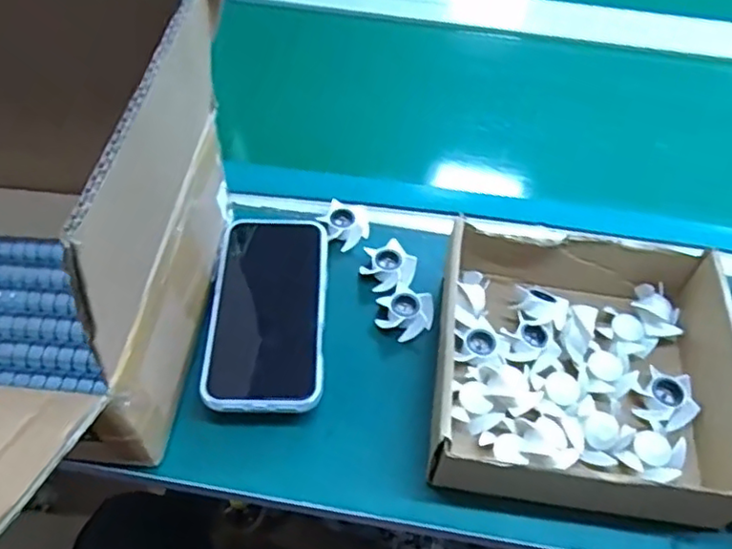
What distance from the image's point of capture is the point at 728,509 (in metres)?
0.39

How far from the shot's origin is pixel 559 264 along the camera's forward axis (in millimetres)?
507

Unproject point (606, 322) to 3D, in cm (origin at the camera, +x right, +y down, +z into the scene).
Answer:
(18.8, 3.7, 49.6)

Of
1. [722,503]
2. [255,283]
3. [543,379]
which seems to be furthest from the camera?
[255,283]

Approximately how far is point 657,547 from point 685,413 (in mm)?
94

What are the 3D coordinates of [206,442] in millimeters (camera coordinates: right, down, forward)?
(-111, 117, 441)

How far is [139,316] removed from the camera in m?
0.37

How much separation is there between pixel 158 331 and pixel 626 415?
32.9 cm

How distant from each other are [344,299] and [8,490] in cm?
27.7

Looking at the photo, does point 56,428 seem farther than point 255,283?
No

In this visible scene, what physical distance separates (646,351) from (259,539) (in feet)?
2.43

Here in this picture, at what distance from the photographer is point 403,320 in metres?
0.49

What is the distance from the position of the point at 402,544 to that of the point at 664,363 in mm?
589

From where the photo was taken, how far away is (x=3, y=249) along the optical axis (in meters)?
0.50

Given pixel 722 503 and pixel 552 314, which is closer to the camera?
pixel 722 503

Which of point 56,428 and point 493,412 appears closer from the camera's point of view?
point 56,428

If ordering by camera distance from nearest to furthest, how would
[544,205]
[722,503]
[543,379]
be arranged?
[722,503]
[543,379]
[544,205]

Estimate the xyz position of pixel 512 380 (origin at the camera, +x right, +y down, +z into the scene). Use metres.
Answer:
(0.104, 0.075, 0.450)

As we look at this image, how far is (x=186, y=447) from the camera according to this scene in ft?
1.43

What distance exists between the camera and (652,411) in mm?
452

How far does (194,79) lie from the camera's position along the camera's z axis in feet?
1.28

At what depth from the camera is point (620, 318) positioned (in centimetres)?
49.6

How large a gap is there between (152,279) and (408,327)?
0.20 m
